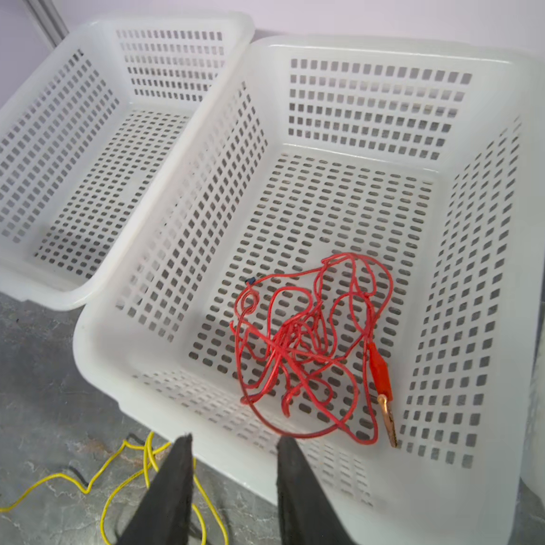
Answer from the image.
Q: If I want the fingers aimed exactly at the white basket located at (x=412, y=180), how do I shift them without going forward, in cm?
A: right by 19.6cm, then up by 1.6cm
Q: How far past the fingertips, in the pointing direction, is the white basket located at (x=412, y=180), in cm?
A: approximately 28.2cm
